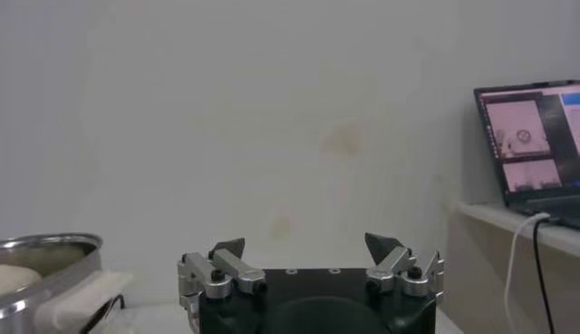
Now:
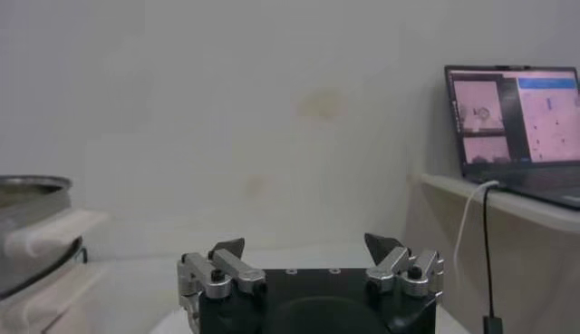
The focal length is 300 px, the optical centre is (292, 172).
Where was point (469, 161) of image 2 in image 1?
[513, 188]
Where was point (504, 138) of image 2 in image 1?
[551, 161]
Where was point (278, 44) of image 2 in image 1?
[298, 84]
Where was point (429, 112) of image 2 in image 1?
[461, 138]
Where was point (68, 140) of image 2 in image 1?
[105, 190]
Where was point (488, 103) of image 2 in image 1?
[528, 124]
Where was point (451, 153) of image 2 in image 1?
[491, 180]
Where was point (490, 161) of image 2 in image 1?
[537, 187]
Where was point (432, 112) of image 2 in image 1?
[465, 138]
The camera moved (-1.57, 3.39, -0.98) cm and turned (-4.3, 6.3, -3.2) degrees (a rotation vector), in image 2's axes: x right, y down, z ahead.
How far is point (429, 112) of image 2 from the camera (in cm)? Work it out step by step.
Match in image 1: (461, 138)
Lens distortion: small
Without the rotation = (461, 138) rotated by (4.3, -6.3, 3.2) degrees = (423, 126)
Disparity in y = 126 - 112 = 14 px
Pixels from centre = 126 - 172 = -46 px
Depth = (focal length * move down - pixels from centre * move ahead) / disparity = (300 * 3.39 - (-46) * (-0.98)) / 14 = (1017 - 45.08) / 14 = 971.92 / 14 = 69.4 cm
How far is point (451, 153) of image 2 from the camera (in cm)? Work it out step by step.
Match in image 1: (491, 180)
Lens distortion: small
Without the rotation = (491, 180) rotated by (4.3, -6.3, 3.2) degrees = (446, 167)
Disparity in y = 167 - 153 = 14 px
Pixels from centre = 167 - 172 = -5 px
Depth = (focal length * move down - pixels from centre * move ahead) / disparity = (300 * 3.39 - (-5) * (-0.98)) / 14 = (1017 - 4.9) / 14 = 1012.1 / 14 = 72.3 cm
